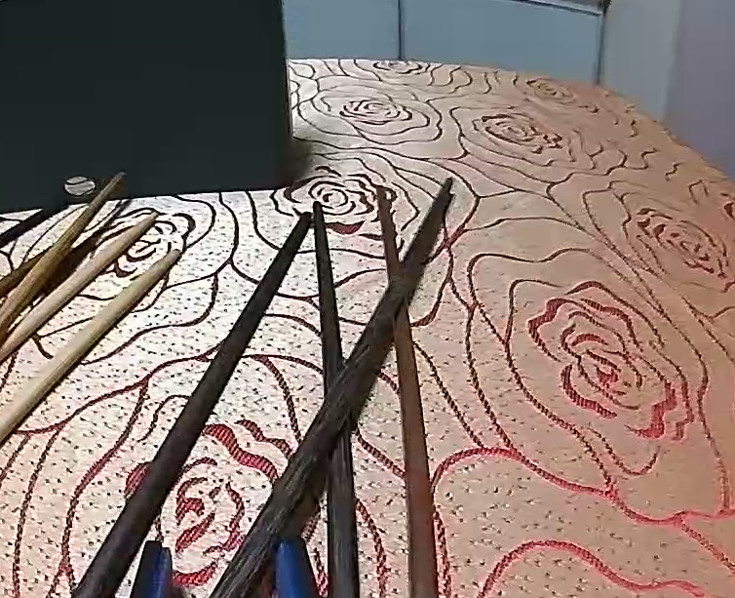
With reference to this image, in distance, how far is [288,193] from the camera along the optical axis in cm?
28.0

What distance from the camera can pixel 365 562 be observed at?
12.5 cm

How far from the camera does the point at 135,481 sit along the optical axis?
13.8 cm

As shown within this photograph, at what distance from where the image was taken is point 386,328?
7.67 inches

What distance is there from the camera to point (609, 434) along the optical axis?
164 mm

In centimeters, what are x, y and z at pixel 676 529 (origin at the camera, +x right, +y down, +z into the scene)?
(8.7, 5.5, 13.8)

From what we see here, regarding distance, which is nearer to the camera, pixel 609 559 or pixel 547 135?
pixel 609 559

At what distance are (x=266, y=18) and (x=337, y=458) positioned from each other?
0.188 m

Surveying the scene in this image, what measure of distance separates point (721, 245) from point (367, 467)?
9.65 inches

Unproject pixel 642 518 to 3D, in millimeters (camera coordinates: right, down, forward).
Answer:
(76, 52, 140)

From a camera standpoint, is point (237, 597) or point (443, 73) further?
point (443, 73)

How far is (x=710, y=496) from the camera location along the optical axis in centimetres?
14.7

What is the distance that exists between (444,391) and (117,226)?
0.165 meters

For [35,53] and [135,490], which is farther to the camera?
[35,53]

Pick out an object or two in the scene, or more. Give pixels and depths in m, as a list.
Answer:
- dark textured chopstick (327,437): 0.151 m

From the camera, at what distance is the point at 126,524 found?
0.403ft

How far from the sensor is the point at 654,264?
25.2 centimetres

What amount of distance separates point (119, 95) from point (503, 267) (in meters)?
0.181
